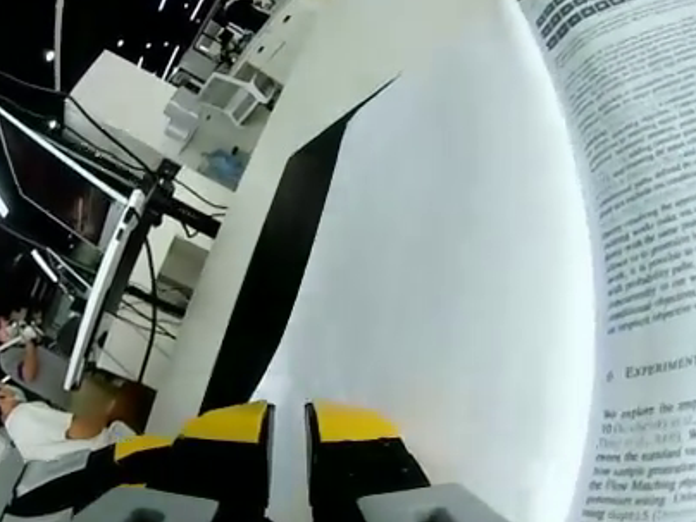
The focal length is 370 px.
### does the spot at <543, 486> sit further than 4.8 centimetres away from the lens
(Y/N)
Y

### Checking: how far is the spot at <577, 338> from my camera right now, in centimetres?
8.7 centimetres

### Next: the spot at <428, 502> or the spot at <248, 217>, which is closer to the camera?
The spot at <428, 502>

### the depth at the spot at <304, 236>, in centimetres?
27.4 centimetres

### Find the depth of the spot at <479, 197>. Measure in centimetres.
14.3 centimetres

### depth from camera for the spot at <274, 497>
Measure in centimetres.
15.6 centimetres

